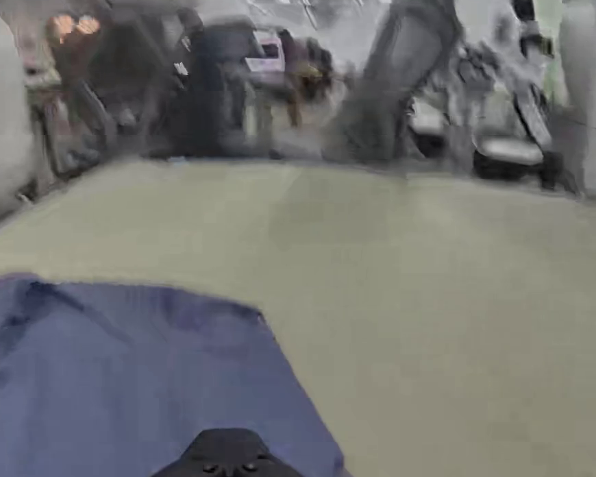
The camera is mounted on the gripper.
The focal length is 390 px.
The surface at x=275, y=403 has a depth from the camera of 31.0 cm.
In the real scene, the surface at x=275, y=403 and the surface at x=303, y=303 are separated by 16.0 cm, point to point.
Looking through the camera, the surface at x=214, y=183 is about 89.1 cm away.
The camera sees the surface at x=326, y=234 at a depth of 64.0 cm.
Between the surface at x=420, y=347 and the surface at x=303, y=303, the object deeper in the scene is the surface at x=303, y=303.
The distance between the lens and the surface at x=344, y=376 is 34.5 cm.
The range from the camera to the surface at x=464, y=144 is 365.4 cm.
